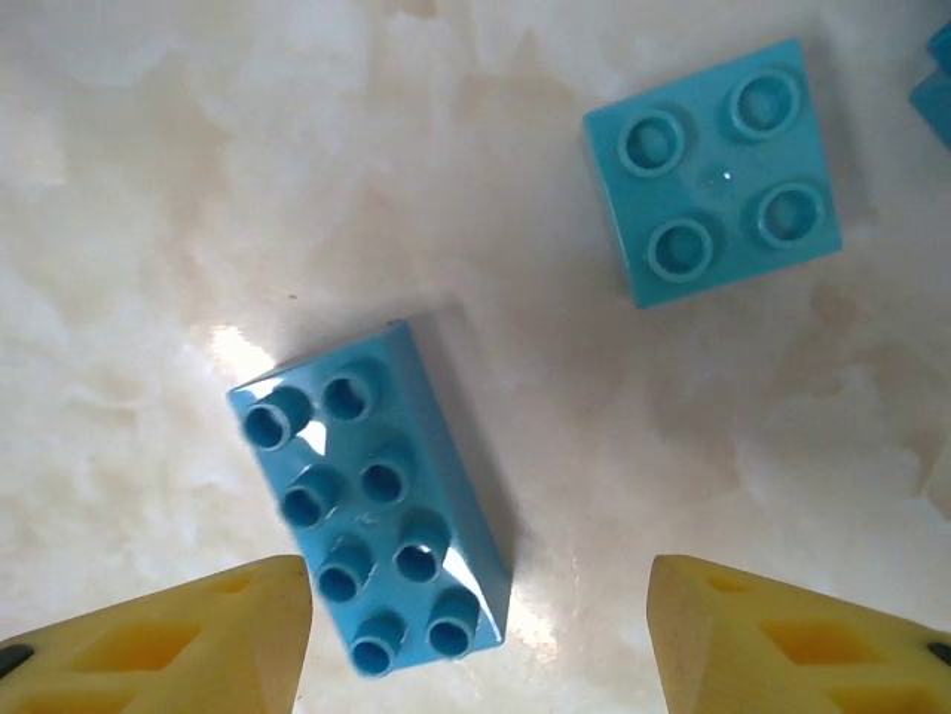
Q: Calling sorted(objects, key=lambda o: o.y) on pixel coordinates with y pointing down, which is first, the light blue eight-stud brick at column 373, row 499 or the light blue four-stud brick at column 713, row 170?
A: the light blue four-stud brick
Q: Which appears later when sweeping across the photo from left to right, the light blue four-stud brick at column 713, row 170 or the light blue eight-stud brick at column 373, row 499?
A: the light blue four-stud brick
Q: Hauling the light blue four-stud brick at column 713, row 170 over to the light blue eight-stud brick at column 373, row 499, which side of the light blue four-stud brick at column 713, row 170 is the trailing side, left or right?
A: right
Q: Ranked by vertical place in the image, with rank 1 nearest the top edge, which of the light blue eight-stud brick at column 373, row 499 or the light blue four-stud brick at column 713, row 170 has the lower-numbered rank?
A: the light blue four-stud brick
